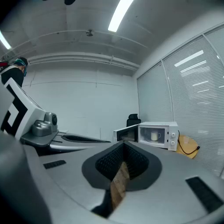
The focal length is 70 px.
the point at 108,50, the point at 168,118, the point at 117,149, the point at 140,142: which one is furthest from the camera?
the point at 108,50

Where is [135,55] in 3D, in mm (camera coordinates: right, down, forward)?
(857, -2240, 2012)

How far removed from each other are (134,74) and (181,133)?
242.4 cm

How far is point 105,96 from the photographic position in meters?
2.169

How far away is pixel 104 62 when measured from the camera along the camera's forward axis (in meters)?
1.853

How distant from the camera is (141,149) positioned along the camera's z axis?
0.072 meters

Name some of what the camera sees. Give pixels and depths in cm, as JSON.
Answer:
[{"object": "microwave", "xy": [158, 135], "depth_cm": 65.1}]

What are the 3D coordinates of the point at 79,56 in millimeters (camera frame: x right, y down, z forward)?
(-1034, -1626, 1557)

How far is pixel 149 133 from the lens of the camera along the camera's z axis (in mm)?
911

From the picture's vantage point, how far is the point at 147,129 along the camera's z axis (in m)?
0.906

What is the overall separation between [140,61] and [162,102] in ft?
5.477

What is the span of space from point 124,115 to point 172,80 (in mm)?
1721

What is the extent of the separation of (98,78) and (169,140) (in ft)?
8.081

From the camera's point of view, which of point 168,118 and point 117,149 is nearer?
point 117,149

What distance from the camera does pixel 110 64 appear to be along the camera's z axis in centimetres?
192.1

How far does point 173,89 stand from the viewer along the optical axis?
946mm

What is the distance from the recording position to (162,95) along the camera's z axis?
1220 mm

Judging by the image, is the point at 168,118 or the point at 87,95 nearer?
the point at 168,118
